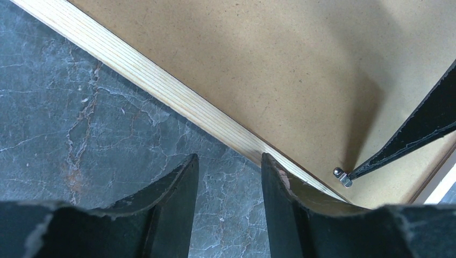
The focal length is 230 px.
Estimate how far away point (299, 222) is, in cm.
6.3
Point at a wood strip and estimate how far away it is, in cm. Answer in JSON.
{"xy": [54, 12], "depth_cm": 12.0}
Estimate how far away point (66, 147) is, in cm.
14.0
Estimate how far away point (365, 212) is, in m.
0.039
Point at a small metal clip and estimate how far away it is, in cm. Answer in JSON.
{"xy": [341, 174], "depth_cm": 18.1}
